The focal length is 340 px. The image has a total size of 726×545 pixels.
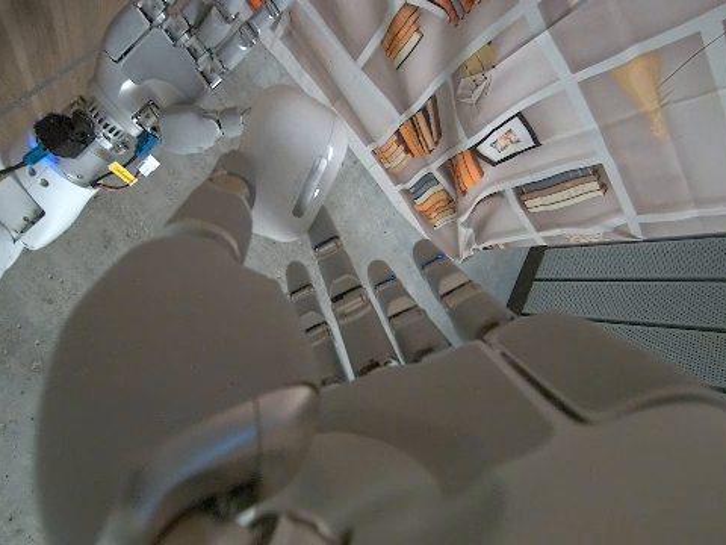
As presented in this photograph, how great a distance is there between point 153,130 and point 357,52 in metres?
0.579

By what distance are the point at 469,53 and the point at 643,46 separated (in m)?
0.238

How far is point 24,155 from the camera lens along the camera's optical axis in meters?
0.284

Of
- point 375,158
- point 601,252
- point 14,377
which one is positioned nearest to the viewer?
point 14,377

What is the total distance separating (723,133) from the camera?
22.07 inches

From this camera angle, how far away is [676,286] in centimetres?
131.0

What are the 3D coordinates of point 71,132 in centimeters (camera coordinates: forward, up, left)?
(27.3, 11.3, 25.5)

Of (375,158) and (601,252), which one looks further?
(601,252)

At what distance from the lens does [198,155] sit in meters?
0.772

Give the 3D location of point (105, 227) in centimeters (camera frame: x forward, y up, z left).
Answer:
(64.3, 8.4, 53.0)

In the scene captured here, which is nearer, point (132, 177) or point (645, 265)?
point (132, 177)

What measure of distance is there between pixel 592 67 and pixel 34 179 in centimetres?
74.7

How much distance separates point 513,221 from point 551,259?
0.991m

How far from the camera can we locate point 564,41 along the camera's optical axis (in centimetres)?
55.4

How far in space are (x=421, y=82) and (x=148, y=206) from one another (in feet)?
2.087

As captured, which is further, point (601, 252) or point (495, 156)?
point (601, 252)

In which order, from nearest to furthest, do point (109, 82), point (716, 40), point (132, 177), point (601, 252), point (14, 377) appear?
point (109, 82), point (132, 177), point (716, 40), point (14, 377), point (601, 252)

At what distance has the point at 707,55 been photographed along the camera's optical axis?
503 millimetres

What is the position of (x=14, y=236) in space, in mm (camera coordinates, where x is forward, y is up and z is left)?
(307, 33, 352)

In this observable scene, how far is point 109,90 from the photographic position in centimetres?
29.5

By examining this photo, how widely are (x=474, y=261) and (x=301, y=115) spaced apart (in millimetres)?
1511

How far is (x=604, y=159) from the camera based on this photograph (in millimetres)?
678

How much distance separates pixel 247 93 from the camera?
86.3cm
